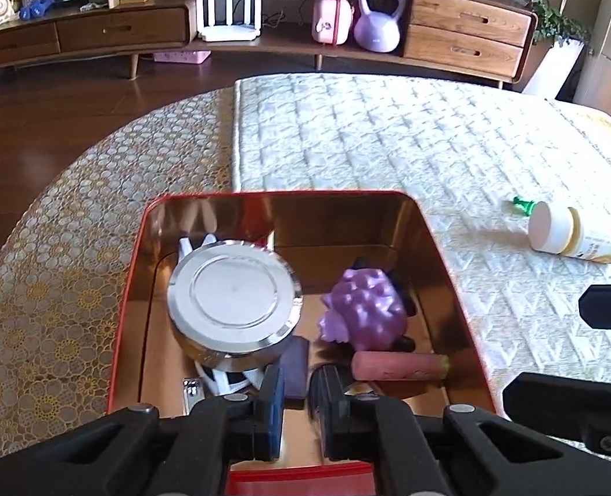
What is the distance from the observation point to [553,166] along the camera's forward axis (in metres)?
0.474

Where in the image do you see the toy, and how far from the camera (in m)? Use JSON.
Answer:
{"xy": [364, 306], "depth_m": 0.237}

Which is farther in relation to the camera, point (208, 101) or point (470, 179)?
point (208, 101)

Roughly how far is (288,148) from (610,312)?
1.164ft

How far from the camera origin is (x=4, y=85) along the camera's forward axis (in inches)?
66.63

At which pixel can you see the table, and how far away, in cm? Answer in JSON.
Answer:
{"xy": [62, 327], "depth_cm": 27.4}

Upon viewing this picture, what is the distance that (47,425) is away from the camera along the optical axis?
22.1 cm

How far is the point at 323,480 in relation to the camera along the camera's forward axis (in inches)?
6.69

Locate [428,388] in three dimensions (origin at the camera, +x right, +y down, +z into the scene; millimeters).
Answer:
(76, 85, 250)

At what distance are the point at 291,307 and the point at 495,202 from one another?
269 millimetres

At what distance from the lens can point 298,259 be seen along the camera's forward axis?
1.042 feet

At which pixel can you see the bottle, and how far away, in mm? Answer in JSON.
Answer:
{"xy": [579, 234], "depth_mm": 326}

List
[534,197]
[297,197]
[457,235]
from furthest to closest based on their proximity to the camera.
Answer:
[534,197], [457,235], [297,197]

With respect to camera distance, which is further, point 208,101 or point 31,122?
point 31,122

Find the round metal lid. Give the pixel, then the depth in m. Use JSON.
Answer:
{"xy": [233, 292], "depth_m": 0.236}

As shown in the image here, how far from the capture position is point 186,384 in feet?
0.793

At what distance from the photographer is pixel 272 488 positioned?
0.169 m

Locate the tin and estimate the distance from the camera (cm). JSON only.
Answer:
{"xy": [294, 202], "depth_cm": 29.3}

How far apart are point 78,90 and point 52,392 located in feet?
5.826

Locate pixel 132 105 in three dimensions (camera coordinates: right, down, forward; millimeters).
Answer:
(-661, -552, 1518)

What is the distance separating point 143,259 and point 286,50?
1540 millimetres

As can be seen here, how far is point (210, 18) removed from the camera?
1.592 m
